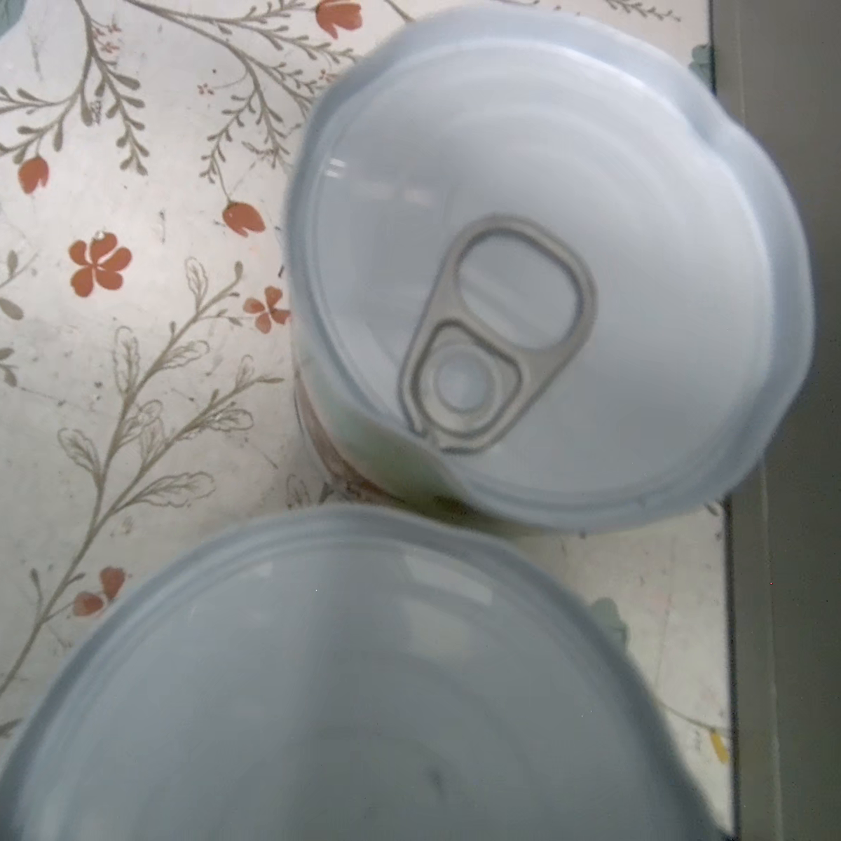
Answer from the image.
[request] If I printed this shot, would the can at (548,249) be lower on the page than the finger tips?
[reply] no
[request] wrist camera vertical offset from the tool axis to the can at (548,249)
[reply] up by 78 mm
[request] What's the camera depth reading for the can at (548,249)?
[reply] 67 mm
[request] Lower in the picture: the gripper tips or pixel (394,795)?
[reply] pixel (394,795)
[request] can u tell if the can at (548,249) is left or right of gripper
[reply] right
